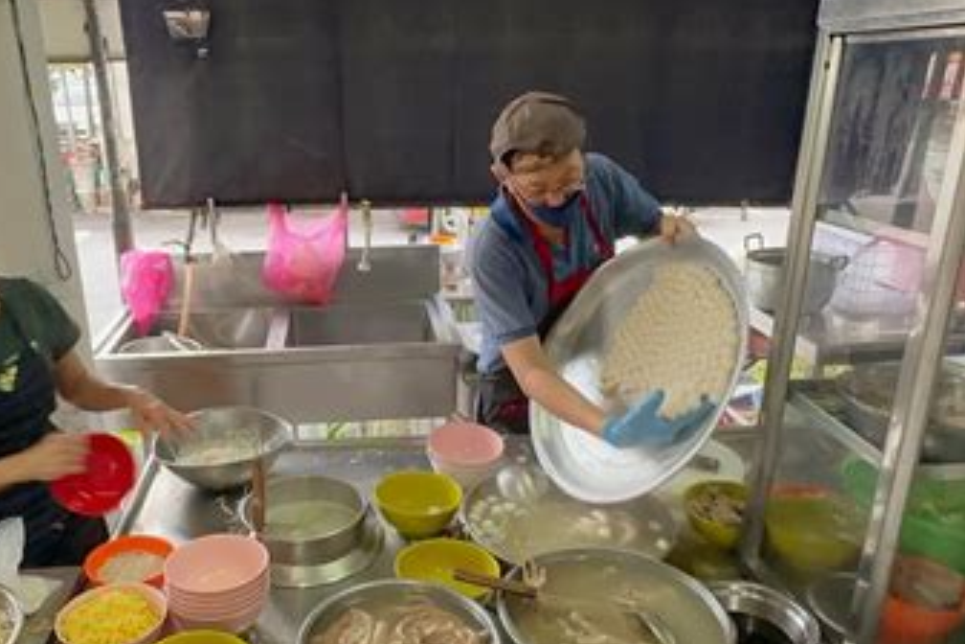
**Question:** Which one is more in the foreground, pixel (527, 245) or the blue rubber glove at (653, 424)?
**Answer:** The blue rubber glove at (653, 424)

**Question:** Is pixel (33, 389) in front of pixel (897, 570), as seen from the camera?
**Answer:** No

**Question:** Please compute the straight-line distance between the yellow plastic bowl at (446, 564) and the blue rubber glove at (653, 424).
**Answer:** Roughly 1.6 ft

